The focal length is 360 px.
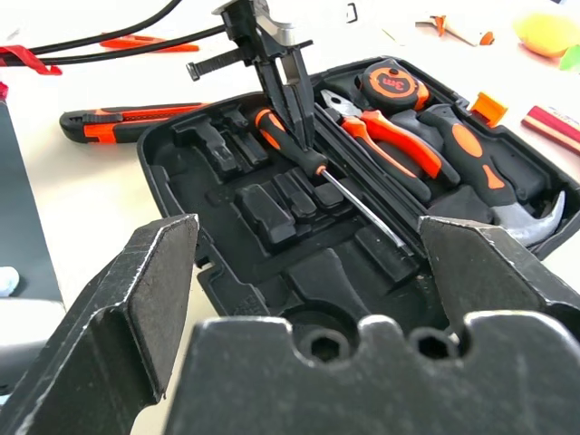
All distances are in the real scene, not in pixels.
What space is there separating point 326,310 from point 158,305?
155 mm

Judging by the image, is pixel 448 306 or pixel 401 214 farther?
pixel 401 214

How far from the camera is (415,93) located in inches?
12.98

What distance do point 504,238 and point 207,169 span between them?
23.7 cm

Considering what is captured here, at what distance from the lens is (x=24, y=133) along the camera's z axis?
288mm

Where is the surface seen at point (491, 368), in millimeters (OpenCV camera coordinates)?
(25, 19, 44)

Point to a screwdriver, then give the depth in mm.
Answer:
[312,167], 271 mm

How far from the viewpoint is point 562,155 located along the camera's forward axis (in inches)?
13.96

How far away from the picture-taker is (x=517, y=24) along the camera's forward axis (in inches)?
18.31

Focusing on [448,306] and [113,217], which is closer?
[448,306]

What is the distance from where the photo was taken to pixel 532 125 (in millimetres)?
372

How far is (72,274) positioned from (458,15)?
1.855 feet

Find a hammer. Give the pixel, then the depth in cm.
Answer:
[507, 196], 26.9 cm

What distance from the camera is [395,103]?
1.054 ft

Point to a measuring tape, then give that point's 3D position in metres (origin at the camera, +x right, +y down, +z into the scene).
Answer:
(391, 83), at (0.098, -0.123, 0.333)

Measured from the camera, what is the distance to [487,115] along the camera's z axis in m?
0.319

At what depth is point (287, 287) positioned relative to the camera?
8.63 inches

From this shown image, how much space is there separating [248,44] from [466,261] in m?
0.217

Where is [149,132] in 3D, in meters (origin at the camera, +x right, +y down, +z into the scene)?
(-0.102, -0.062, 0.265)
